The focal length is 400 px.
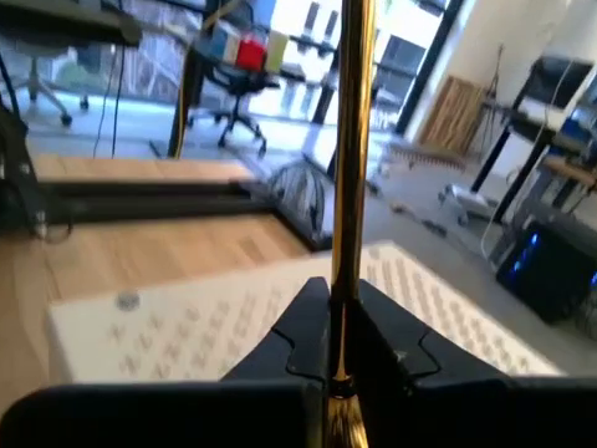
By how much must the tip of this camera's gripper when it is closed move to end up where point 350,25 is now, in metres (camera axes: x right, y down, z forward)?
(-0.004, -0.053, -0.040)

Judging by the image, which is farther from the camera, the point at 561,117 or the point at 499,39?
the point at 499,39

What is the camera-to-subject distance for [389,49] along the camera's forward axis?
4.678m

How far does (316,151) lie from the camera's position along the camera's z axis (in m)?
3.859

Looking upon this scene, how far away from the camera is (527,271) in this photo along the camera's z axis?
256.2 cm

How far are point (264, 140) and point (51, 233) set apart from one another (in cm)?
327.1

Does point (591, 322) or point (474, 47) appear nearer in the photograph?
point (591, 322)

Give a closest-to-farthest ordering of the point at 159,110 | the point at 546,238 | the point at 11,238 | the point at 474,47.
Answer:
the point at 11,238 → the point at 546,238 → the point at 159,110 → the point at 474,47

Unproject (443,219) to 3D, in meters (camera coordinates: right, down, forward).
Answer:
(1.225, -0.037, 3.389)

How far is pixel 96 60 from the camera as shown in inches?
121.10

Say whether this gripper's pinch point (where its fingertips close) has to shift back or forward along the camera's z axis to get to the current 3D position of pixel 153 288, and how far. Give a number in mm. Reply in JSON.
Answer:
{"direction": "forward", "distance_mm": 77}

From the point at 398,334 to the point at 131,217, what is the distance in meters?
0.483

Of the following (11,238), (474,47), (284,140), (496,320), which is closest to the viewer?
(11,238)

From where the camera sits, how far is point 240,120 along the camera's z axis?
349.1 cm

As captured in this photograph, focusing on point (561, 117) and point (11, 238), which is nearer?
point (11, 238)

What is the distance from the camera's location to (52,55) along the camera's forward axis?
2.858m

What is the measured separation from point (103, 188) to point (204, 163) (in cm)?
21.3

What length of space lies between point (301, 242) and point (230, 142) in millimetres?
2951

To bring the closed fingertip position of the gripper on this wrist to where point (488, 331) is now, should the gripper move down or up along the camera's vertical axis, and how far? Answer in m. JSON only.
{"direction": "down", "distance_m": 0.047}

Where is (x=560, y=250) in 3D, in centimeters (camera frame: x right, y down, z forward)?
(158.3, 16.2, 239.6)

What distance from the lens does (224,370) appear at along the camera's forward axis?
0.159 m

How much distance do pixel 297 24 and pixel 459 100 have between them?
8.322ft

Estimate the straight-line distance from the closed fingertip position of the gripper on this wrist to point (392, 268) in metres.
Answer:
0.174

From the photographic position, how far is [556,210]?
2603 millimetres

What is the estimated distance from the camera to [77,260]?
1.349 feet

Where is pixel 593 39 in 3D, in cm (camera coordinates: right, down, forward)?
(296.8, -185.8, 396.7)

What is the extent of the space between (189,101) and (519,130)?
2.557 meters
